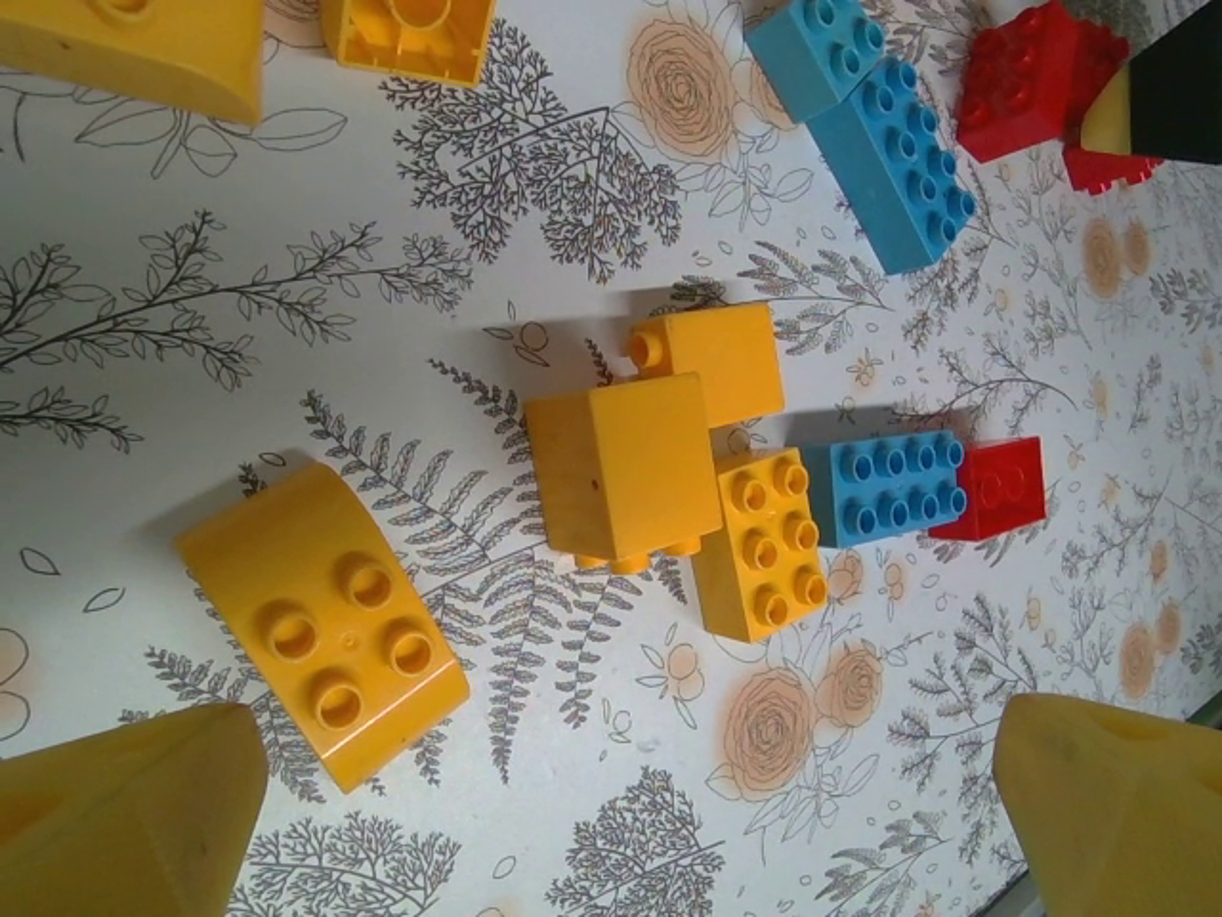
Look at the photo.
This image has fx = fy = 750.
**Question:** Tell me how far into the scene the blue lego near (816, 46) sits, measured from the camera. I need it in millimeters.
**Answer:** 219

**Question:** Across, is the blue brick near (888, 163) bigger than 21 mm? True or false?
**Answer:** True.

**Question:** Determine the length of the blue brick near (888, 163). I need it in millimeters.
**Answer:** 61

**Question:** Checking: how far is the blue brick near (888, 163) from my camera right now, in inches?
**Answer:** 9.4

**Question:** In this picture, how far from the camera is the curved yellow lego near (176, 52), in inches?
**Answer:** 5.1

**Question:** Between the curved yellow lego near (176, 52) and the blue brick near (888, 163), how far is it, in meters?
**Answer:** 0.199

